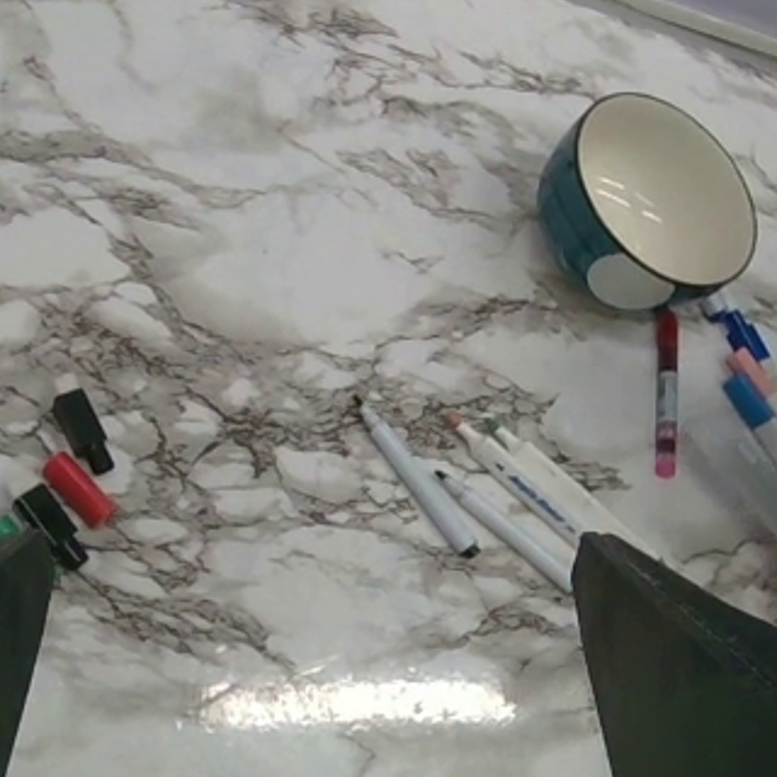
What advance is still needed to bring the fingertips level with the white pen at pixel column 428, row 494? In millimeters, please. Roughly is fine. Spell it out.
one hundred seventy millimetres

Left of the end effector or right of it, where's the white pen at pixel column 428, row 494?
right

